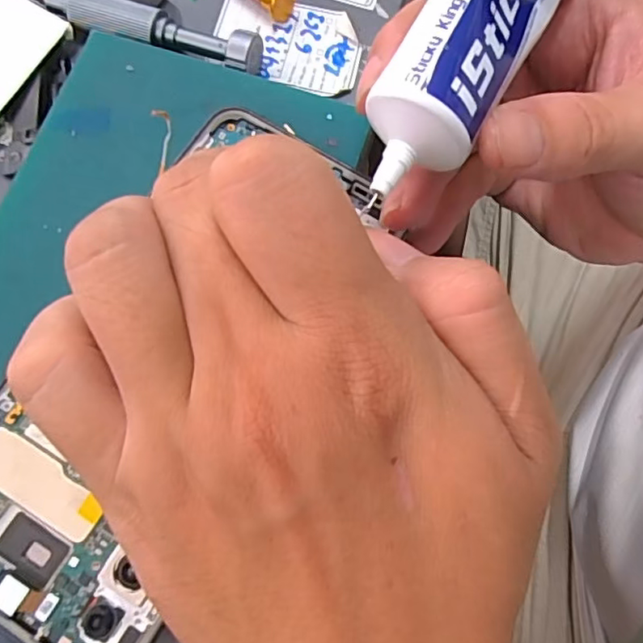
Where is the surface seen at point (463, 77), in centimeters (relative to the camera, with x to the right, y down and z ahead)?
(3.4, -5.9, 12.7)

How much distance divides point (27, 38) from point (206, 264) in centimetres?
16.3

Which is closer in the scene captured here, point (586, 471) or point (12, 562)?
point (12, 562)

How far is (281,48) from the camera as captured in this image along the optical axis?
0.712ft

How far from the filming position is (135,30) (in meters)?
0.21

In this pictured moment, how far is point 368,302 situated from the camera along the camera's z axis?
0.10 m

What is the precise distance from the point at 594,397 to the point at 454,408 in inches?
12.39

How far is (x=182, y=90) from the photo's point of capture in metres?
0.19

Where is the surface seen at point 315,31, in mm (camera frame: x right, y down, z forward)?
(-2, -118, 219)

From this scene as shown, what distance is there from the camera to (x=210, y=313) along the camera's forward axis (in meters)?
0.11

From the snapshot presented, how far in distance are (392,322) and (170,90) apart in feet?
0.45

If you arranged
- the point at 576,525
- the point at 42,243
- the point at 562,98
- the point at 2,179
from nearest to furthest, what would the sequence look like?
the point at 562,98 → the point at 42,243 → the point at 2,179 → the point at 576,525

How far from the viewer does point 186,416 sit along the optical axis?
0.11 meters

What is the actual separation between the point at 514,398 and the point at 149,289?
78 mm

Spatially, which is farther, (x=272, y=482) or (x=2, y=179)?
(x=2, y=179)

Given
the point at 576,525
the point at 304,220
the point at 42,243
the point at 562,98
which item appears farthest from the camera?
the point at 576,525

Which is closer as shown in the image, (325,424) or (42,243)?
(325,424)

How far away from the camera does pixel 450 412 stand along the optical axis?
0.352 feet

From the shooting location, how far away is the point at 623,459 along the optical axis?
315mm

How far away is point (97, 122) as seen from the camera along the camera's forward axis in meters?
0.19

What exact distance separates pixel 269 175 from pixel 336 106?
0.344 feet

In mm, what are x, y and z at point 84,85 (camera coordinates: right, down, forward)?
(-84, -84, 197)
